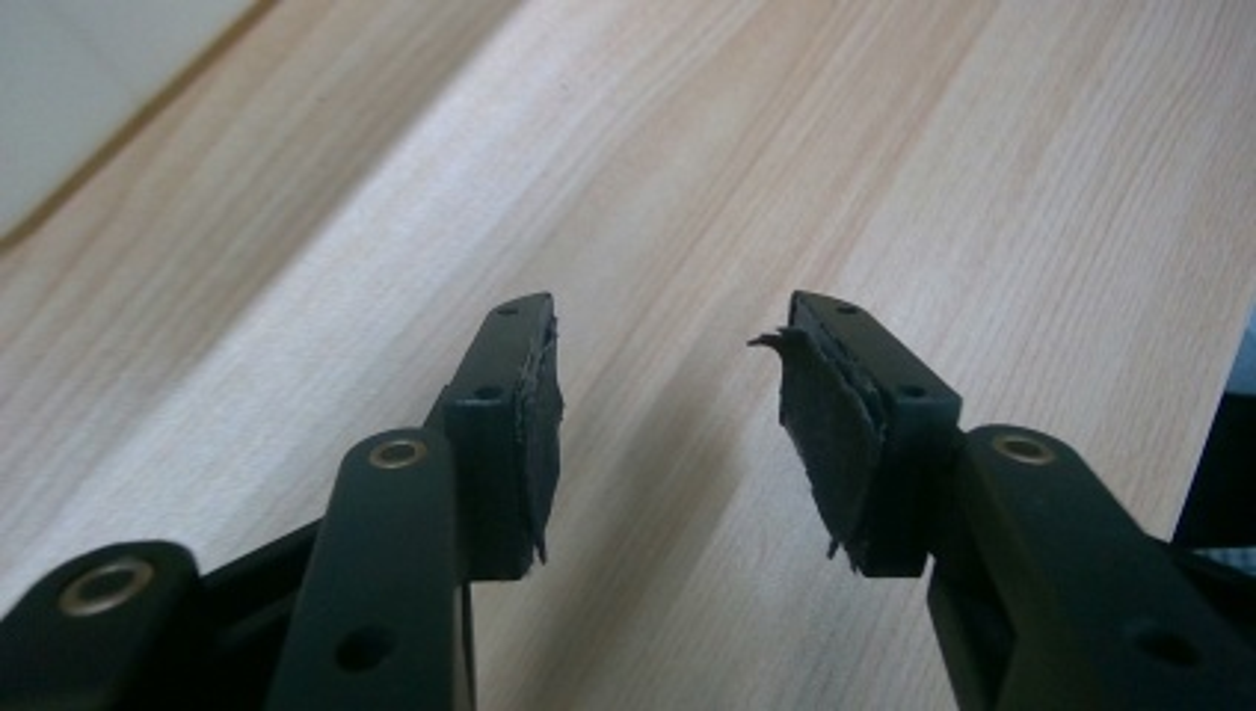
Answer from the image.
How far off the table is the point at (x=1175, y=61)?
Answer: 0.0 inches.
